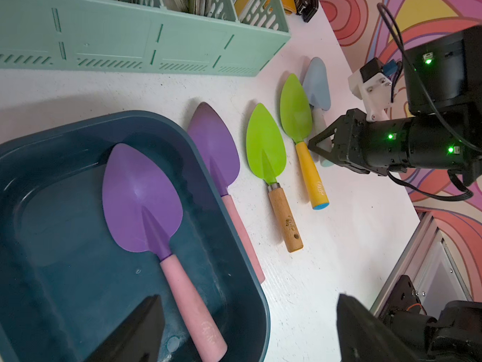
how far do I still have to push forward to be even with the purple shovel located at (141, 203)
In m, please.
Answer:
0.143 metres
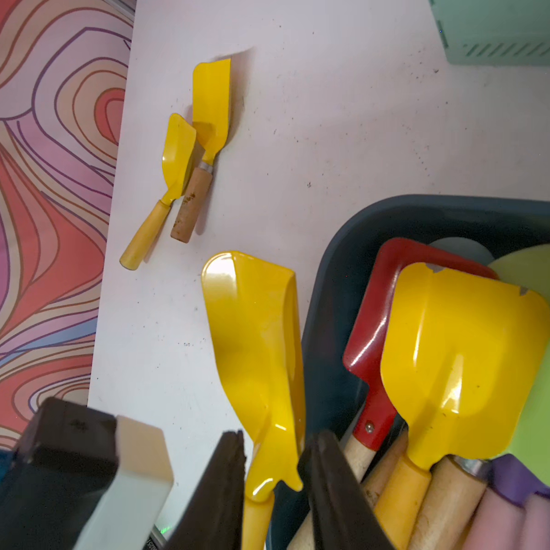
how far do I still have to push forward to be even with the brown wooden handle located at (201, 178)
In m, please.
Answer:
0.296 metres
